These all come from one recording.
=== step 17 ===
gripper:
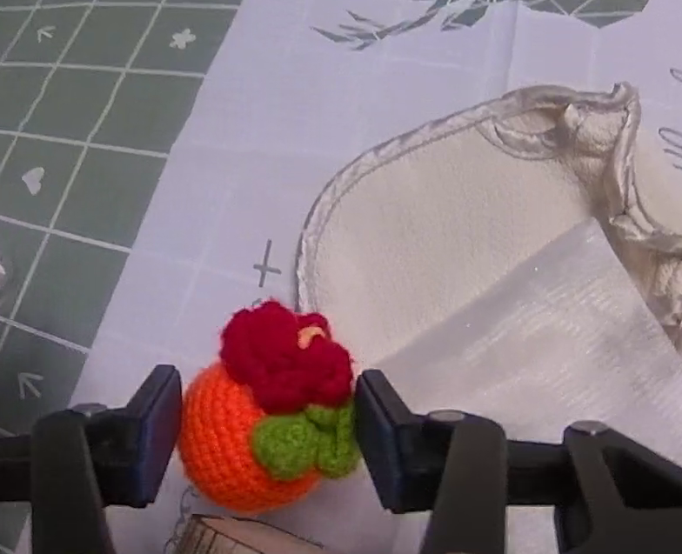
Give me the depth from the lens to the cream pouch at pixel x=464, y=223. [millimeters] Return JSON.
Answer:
{"value_mm": 238}
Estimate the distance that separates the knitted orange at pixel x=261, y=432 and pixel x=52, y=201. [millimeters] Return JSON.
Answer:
{"value_mm": 209}
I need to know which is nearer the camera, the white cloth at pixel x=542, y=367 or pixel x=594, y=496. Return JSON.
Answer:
{"value": "pixel x=594, y=496"}
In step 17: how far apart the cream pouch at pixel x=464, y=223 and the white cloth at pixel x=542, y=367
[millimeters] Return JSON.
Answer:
{"value_mm": 62}
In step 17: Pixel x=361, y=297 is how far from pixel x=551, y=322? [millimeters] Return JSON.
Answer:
{"value_mm": 68}
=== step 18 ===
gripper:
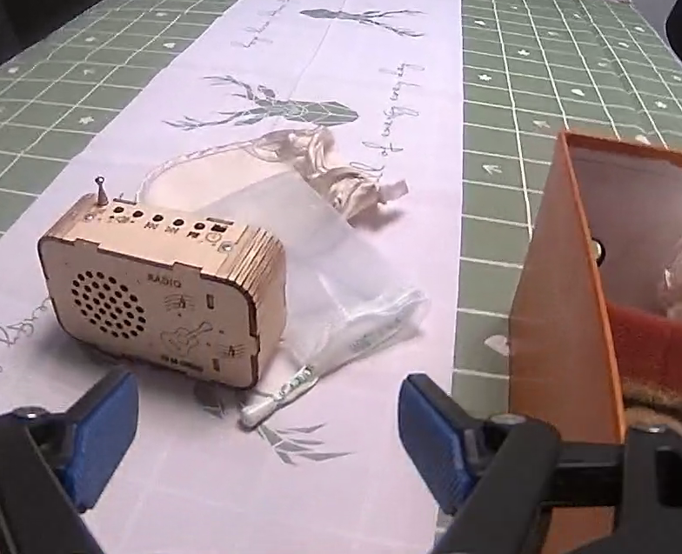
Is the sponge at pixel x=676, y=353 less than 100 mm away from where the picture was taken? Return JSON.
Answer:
{"value": false}
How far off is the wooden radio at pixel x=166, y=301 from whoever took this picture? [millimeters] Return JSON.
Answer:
{"value_mm": 287}
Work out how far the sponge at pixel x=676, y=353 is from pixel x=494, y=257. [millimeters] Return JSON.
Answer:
{"value_mm": 196}
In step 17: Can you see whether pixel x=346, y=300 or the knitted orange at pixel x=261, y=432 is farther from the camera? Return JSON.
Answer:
{"value": "pixel x=346, y=300"}
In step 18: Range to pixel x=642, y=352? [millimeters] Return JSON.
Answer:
{"value_mm": 224}
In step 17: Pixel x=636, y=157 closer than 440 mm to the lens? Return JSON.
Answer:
{"value": true}
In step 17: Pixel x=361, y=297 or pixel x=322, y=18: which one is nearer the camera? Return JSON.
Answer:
{"value": "pixel x=361, y=297"}
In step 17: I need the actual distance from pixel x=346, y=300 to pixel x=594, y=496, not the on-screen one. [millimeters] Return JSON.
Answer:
{"value_mm": 166}
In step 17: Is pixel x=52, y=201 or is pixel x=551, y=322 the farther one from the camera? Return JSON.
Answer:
{"value": "pixel x=52, y=201"}
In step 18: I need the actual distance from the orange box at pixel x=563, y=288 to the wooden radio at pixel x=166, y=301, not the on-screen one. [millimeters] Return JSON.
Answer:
{"value_mm": 171}
